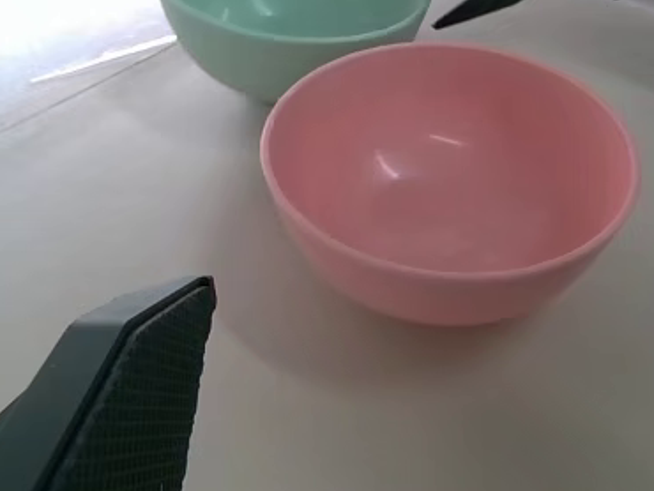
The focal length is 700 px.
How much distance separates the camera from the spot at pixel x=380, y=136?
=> I'd say 12.1 inches.
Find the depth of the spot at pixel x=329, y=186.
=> Looks like 11.4 inches.
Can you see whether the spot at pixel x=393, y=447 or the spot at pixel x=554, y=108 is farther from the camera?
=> The spot at pixel x=554, y=108 is further away.
